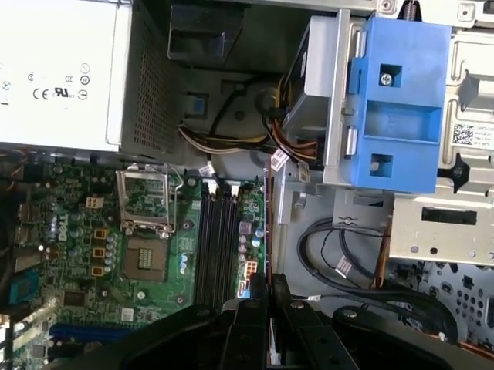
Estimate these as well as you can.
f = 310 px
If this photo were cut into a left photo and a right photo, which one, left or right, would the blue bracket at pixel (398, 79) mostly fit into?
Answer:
Right
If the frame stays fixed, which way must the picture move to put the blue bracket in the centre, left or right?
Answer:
Left
